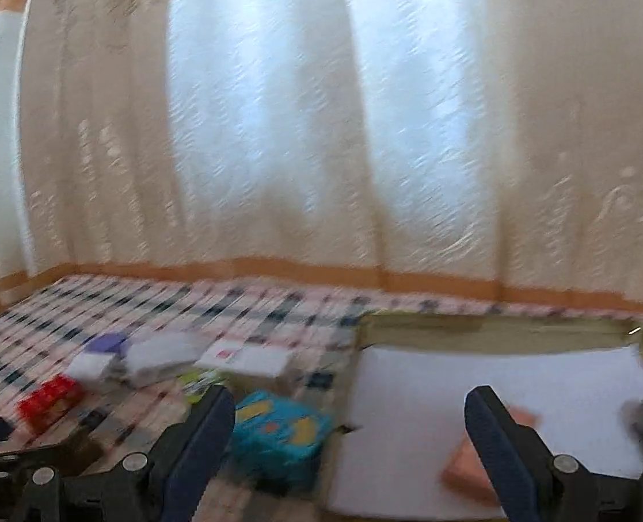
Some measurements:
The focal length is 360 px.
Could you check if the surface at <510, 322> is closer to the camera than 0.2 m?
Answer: No.
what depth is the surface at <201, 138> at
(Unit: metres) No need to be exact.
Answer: 0.44 m.
